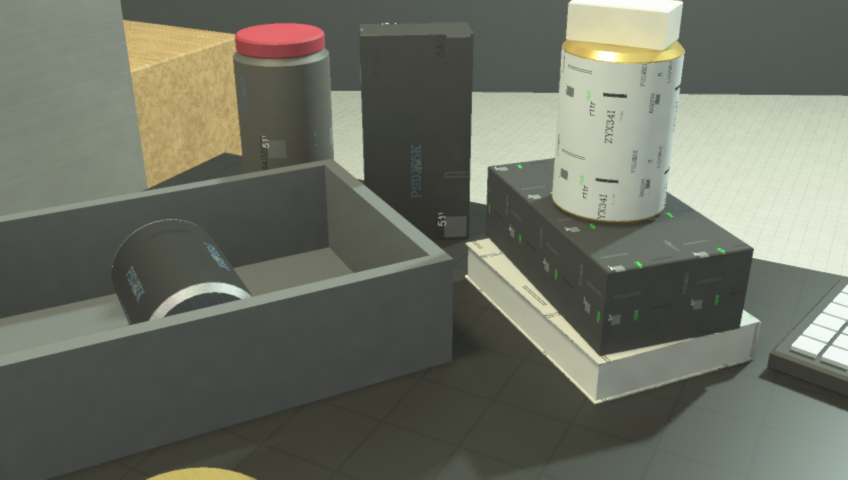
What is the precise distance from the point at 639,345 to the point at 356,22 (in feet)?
10.021

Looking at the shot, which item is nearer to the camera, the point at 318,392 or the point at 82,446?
the point at 82,446

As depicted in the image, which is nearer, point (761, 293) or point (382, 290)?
point (382, 290)

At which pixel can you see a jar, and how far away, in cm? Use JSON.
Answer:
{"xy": [283, 96], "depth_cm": 77.5}

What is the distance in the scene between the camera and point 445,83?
0.685 m

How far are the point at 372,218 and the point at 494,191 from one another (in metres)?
0.095

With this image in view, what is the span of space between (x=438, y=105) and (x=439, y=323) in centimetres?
20.6

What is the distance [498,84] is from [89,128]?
8.847ft

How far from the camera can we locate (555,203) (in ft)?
1.914

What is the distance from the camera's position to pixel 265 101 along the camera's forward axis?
2.551 ft

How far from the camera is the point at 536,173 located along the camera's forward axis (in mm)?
644

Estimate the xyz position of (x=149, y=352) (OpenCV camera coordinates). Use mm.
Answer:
(-148, 61, 475)

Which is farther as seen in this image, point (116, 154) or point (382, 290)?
point (116, 154)

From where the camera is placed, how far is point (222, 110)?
5.791ft

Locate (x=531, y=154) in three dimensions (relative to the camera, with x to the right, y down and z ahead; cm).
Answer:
(35.0, -27.8, 287.4)

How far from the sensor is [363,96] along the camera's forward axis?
2.244 feet

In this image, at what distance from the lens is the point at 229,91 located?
1772 mm

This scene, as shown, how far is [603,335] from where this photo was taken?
0.523 meters

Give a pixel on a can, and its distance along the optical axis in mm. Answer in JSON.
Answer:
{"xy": [615, 131], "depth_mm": 532}
